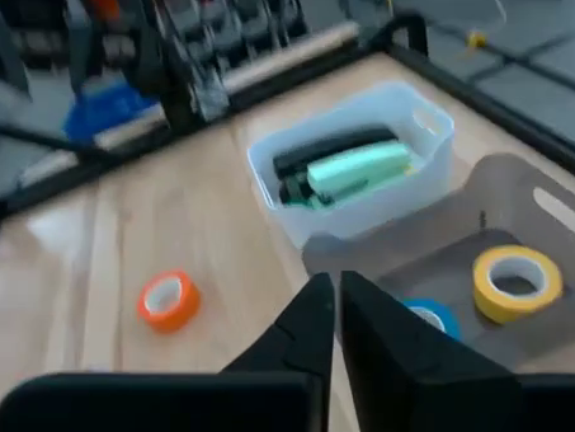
How far is the point at <436, 329> located from the point at <485, 313>? Use a full sentence. The real-world distance between the point at <436, 329> and the point at <485, 313> is approximately 28.8 cm.
the depth at the point at <436, 329>? Use a full sentence. From the lens, the point at <436, 329> is about 7.1 cm away.
Need the closer of the point at <140, 132> and the point at <61, 252> to the camera. Use a full sentence. The nearer to the camera, of the point at <140, 132> and the point at <61, 252>, is the point at <61, 252>.
Next: the point at <425, 113> or the point at <485, 313>, which is closer to the camera? Use a full sentence. Between the point at <425, 113> and the point at <485, 313>, the one closer to the camera is the point at <485, 313>.
How far away does the point at <268, 317> sit from the point where this was shot? Use a full sentence. In camera coordinates, the point at <268, 317> has a depth of 39.8 cm.
does the point at <123, 46> sit further than 50 cm away from the lens no
What's the spatial distance between the point at <425, 113> and the point at <123, 46>? Use a full sentence. The point at <425, 113> and the point at <123, 46> are 32.1 cm apart.
